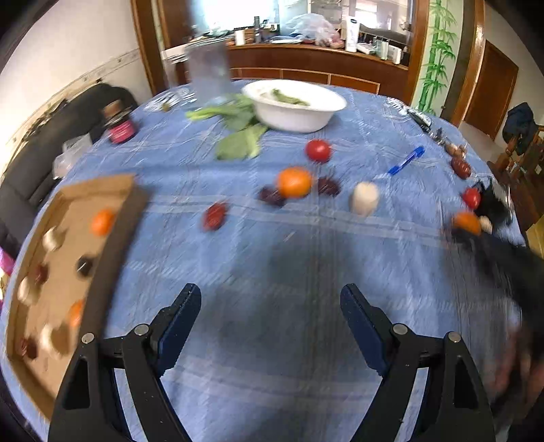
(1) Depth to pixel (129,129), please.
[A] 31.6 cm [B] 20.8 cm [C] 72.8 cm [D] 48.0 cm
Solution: [A]
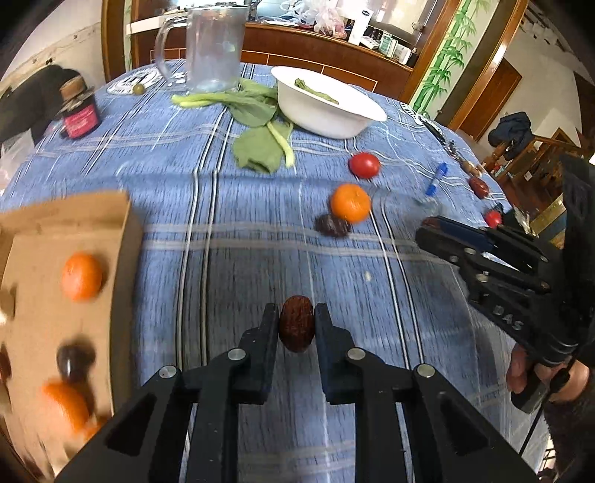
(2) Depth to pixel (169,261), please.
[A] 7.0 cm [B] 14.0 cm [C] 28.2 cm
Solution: [B]
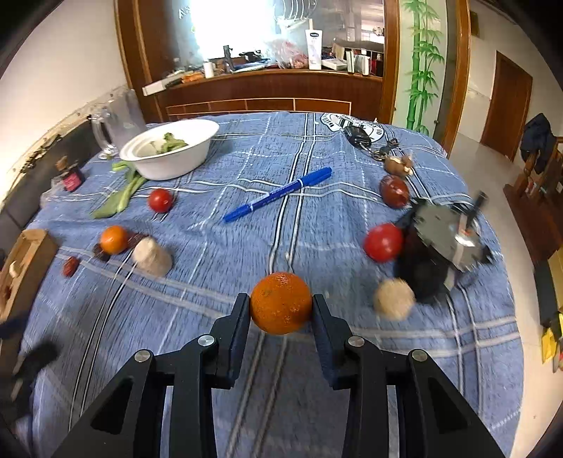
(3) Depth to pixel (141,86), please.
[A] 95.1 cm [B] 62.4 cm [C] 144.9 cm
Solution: [A]
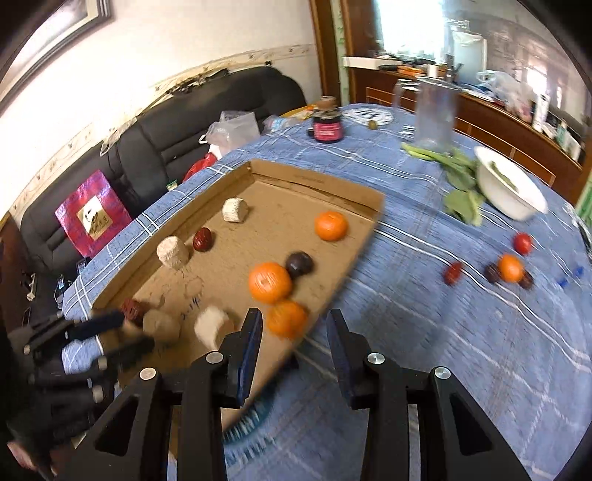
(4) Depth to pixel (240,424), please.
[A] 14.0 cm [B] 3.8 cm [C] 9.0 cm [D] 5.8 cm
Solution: [A]
